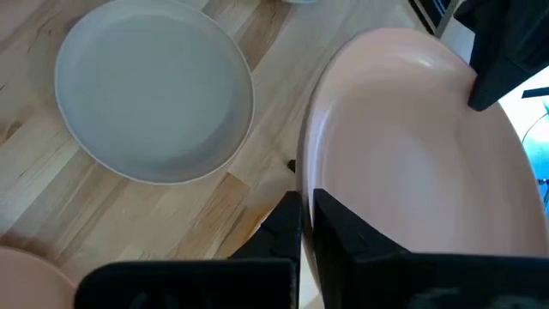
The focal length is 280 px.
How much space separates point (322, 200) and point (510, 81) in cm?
17.7

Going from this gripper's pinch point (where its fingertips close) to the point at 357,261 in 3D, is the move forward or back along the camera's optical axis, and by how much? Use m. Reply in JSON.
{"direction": "back", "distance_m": 0.051}

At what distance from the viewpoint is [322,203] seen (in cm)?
9.0

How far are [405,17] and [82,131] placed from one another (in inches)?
20.84

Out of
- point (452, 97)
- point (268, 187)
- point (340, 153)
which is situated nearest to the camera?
point (340, 153)

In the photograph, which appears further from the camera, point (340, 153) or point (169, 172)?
point (169, 172)

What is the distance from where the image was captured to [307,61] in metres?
0.391

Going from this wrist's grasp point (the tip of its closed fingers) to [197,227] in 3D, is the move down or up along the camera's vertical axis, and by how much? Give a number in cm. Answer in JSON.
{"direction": "down", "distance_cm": 6.4}

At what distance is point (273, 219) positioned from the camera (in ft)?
0.256

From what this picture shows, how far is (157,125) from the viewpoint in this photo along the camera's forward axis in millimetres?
291

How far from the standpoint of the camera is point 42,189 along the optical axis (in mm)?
244

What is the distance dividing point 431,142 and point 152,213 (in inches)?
10.47

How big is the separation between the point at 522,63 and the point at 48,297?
41.4 cm

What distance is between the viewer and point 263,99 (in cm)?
35.7

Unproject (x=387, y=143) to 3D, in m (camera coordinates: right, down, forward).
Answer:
(0.061, -0.007, 0.159)

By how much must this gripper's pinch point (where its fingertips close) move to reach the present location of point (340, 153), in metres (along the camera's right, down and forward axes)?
(0.020, -0.020, 0.030)

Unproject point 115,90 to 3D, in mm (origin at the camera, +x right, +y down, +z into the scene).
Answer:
(-161, -63, 271)

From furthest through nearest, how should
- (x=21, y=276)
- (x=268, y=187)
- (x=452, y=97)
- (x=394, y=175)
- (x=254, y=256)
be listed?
(x=268, y=187)
(x=21, y=276)
(x=452, y=97)
(x=394, y=175)
(x=254, y=256)

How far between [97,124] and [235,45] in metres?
0.165

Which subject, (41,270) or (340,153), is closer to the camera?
(340,153)

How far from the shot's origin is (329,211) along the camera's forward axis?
8.4 centimetres

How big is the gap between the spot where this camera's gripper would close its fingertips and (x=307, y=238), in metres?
0.017

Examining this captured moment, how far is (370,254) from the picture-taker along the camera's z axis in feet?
0.197

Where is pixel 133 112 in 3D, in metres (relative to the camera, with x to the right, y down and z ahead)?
(-0.147, -0.043, 0.279)

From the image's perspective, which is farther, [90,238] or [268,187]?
[268,187]

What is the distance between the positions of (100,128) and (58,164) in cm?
4.7

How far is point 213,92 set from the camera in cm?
32.1
